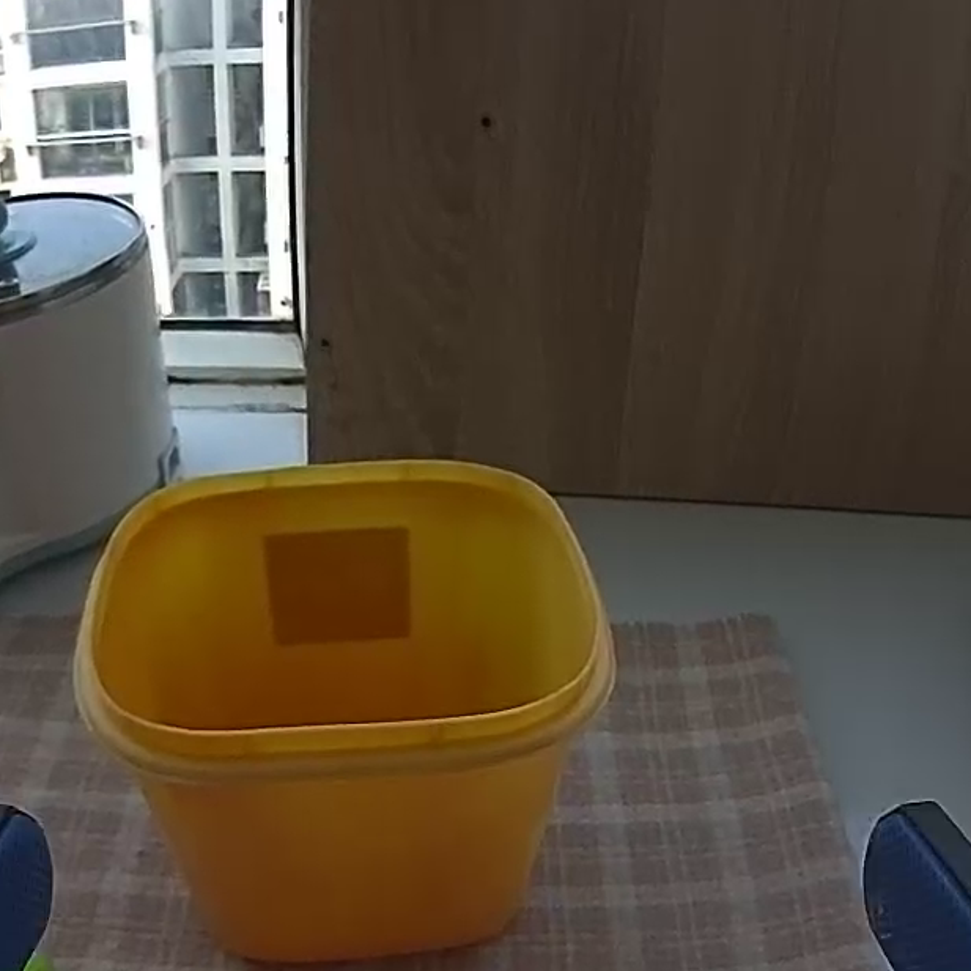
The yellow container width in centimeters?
Approx. 13.3 centimeters.
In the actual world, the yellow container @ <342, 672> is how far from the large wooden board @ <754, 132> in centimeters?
Approx. 33.3 centimeters.
